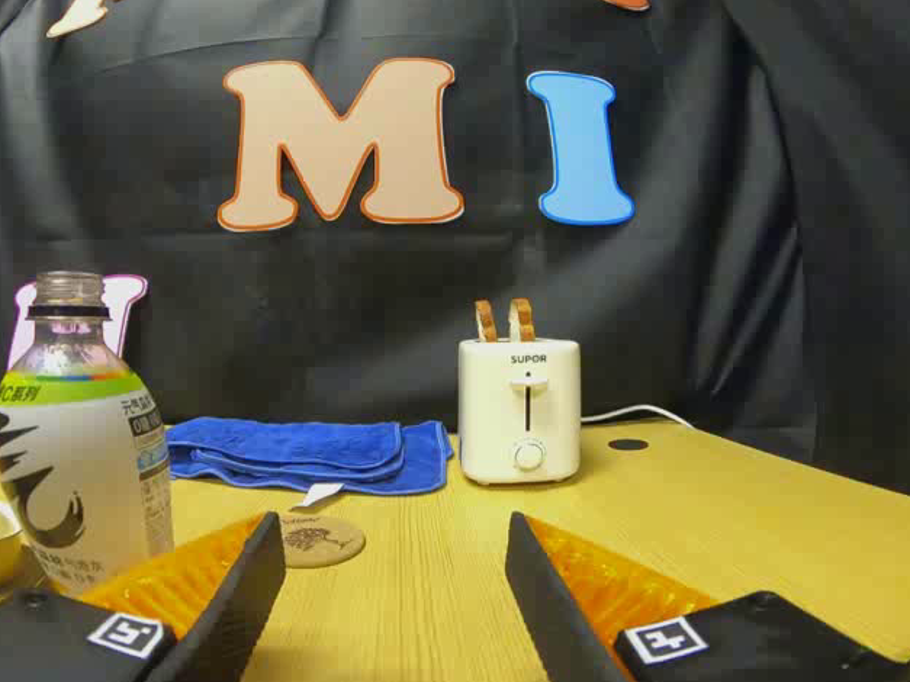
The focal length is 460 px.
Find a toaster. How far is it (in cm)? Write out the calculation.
Position in the image: (518, 408)
Edges: (459, 393), (581, 393)
Span in pixels = 581 - 459 = 122 px
Real span ≈ 12.7 cm
Depth = focal length × real span / span in pixels = 460 × 12.7 / 122 = 47.9 cm
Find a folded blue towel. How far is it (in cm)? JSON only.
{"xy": [306, 452], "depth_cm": 52.9}
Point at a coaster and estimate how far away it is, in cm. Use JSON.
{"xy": [324, 540], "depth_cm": 34.3}
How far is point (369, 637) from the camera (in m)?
0.214
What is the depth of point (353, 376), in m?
0.716
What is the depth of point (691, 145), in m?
0.681
